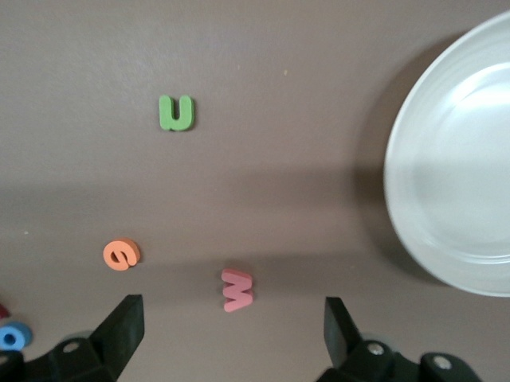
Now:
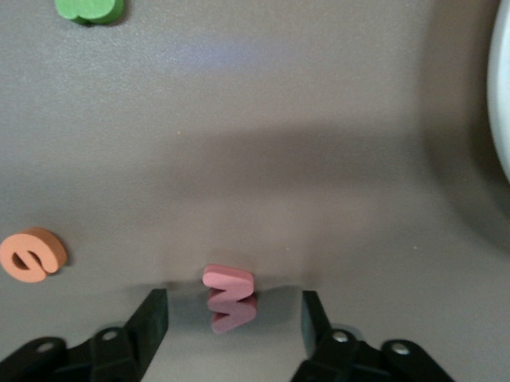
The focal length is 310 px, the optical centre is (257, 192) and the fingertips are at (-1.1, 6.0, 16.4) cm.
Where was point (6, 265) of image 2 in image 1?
[107, 259]
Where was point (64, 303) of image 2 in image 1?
[135, 285]
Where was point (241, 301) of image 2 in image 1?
[244, 291]
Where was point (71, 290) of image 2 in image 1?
[140, 277]
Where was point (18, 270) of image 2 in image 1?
[113, 263]
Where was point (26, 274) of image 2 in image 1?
[117, 265]
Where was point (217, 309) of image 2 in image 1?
[229, 295]
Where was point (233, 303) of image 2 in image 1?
[238, 293]
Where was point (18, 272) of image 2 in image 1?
[113, 264]
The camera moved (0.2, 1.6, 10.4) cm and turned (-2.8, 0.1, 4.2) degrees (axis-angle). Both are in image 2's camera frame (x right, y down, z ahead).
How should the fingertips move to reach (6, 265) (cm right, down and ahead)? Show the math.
Same point in image 1: (107, 259)
Lens distortion: small
With the camera's turn undone = (107, 259) rotated by (2.8, -0.1, -4.2) degrees = (113, 254)
Disparity in x = 113 - 6 = 107 px
Pixels from centre = 113 - 257 = -144 px
Depth = (focal length * move right - pixels from centre * move ahead) / disparity = (310 * 0.2 - (-144) * 10.4) / 107 = (62 - (-1497.6)) / 107 = 1559.6 / 107 = 14.6 cm
Right of the camera ≈ -12.0 cm
Down from the camera ≈ 3.5 cm
From the fingertips = (right, down, depth) - fingertips = (-12.0, 3.5, 14.6) - (-1.1, 6.0, 16.4) = (-10.9, -2.5, -1.8) cm
Would closing now pinch that exact spot? no
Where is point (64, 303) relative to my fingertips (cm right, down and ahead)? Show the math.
Same point in image 1: (135, 285)
Lens distortion: small
With the camera's turn undone = (135, 285) rotated by (2.8, -0.1, -4.2) degrees = (143, 277)
Disparity in x = 143 - 64 = 79 px
Pixels from centre = 143 - 257 = -114 px
Depth = (focal length * move right - pixels from centre * move ahead) / disparity = (310 * 0.2 - (-114) * 10.4) / 79 = (62 - (-1185.6)) / 79 = 1247.6 / 79 = 15.8 cm
Right of the camera ≈ -9.9 cm
Down from the camera ≈ 5.8 cm
From the fingertips = (right, down, depth) - fingertips = (-9.9, 5.8, 15.8) - (-1.1, 6.0, 16.4) = (-8.8, -0.2, -0.6) cm
Would closing now pinch that exact spot? no
